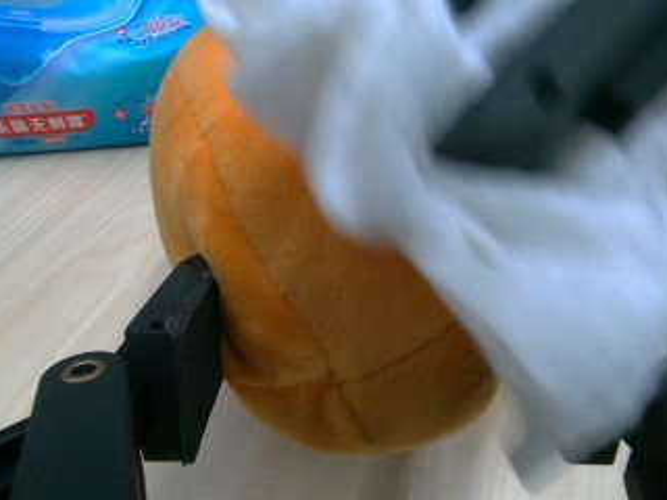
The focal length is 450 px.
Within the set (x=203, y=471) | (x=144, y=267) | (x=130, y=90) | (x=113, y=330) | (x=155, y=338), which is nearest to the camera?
(x=155, y=338)

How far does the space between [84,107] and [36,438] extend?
0.227 meters

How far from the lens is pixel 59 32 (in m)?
0.226

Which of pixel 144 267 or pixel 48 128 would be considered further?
pixel 48 128

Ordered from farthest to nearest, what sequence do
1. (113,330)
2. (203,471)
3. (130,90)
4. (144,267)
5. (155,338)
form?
(130,90) → (144,267) → (113,330) → (203,471) → (155,338)

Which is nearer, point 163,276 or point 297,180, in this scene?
point 297,180

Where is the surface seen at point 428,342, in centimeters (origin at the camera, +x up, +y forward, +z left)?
(-1.7, 8.2, -1.7)

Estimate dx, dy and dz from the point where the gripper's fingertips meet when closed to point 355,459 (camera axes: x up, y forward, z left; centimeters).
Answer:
(-6.4, 4.1, -0.1)

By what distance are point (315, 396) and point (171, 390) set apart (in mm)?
28

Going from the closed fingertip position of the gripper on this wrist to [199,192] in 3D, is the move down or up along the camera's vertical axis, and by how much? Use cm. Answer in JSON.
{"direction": "up", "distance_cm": 1.8}

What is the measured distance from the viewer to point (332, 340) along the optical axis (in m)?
0.083

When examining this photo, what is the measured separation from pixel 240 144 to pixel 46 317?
0.158m

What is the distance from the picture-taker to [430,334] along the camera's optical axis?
0.268ft

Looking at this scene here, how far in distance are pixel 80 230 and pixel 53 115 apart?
2.67 inches

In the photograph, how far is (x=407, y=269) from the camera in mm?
78

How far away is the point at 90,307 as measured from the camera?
0.192 m

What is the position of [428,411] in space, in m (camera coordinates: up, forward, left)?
(-0.032, 0.089, -0.018)

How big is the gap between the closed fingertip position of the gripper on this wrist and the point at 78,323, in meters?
0.137

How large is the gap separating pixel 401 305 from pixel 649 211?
3.9 cm

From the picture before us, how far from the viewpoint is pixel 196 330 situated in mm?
78

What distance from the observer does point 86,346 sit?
17.9 cm

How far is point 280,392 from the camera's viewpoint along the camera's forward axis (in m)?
0.089

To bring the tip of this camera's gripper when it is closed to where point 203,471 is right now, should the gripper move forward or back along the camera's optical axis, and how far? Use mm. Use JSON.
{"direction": "forward", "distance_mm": 37}

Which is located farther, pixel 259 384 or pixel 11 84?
pixel 11 84

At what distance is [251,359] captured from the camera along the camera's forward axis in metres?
0.089

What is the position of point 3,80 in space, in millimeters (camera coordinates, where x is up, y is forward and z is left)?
(85, 220, 165)

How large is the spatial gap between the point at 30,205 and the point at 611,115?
262mm
